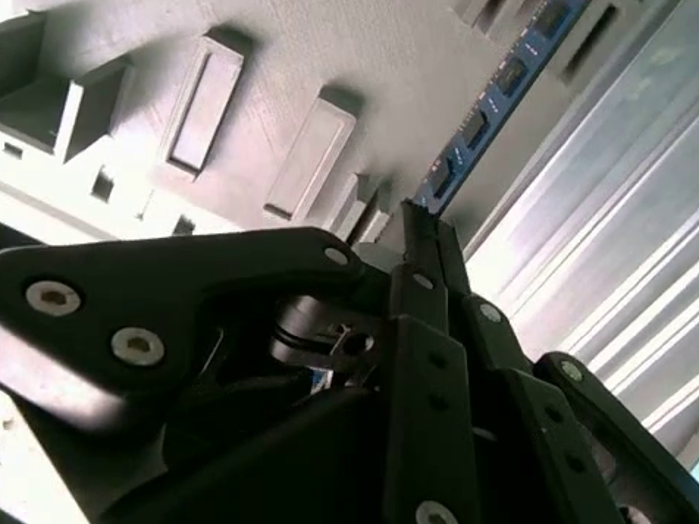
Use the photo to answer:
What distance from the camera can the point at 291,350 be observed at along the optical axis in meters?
0.111

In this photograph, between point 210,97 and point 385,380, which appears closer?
point 385,380

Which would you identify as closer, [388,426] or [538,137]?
[388,426]

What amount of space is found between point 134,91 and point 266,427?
20.1 cm

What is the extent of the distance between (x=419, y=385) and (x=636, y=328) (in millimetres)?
246

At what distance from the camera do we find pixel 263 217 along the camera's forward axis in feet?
0.864

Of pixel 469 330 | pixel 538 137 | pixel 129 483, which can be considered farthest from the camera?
pixel 538 137

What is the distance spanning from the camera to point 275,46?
0.227 m

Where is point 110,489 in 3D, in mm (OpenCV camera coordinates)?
(-28, 27, 68)

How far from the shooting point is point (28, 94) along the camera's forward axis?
232 millimetres

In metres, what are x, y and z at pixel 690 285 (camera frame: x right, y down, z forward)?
(0.168, 0.011, 0.276)

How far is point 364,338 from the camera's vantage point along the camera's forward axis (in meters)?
0.115

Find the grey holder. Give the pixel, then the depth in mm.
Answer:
[206,104], 231 mm

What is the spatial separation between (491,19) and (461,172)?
71 millimetres

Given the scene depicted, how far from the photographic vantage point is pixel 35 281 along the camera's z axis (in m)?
0.078

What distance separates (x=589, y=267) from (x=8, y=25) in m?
0.258

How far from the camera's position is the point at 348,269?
0.115 m

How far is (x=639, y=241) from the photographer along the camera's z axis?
265mm
